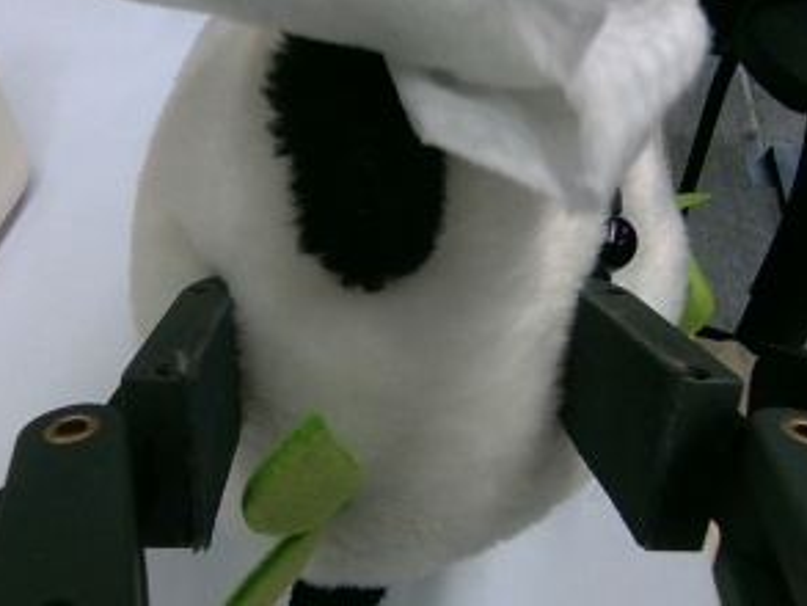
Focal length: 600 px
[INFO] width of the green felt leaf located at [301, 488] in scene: 1.8 centimeters.
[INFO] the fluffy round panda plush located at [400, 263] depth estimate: 8.6 centimeters.
